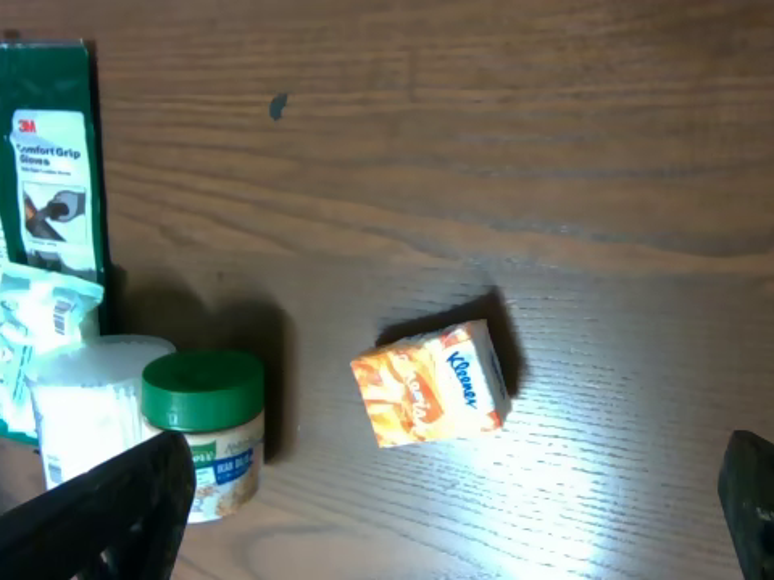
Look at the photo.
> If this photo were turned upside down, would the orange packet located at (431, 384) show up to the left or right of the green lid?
left
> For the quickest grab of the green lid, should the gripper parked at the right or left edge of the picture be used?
left
